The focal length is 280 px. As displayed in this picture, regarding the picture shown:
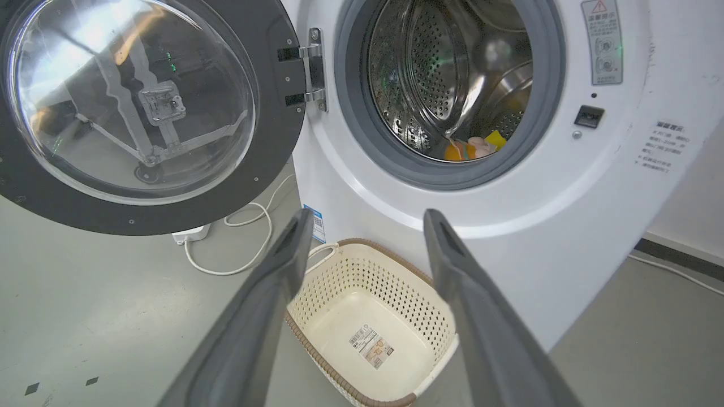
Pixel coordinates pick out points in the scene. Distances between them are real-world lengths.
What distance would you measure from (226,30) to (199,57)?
0.07m

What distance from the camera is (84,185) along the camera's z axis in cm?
33.8

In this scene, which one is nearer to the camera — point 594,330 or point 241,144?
point 241,144

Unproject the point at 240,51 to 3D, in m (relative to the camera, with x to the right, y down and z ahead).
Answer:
(-0.177, -0.222, 0.402)

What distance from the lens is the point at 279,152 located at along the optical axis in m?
0.52

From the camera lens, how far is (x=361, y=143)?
527 millimetres

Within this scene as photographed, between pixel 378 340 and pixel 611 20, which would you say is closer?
pixel 611 20

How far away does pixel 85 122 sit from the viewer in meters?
0.31

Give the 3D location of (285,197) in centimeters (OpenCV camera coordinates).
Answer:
(-27.6, -1.5, 102.2)

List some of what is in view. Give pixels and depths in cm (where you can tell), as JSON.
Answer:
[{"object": "cream perforated basket", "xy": [340, 248], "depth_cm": 60.6}, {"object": "white cable", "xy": [270, 234]}, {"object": "washing machine door", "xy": [266, 146], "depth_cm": 50.0}]

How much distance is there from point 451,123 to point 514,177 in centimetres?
46.1

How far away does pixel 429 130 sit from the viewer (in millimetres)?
812

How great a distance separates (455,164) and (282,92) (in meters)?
0.32

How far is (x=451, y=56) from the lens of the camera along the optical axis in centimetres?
70.1

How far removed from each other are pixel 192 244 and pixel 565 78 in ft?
3.13

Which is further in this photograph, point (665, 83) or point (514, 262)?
point (514, 262)

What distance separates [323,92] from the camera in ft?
1.70

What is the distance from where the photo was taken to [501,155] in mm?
371
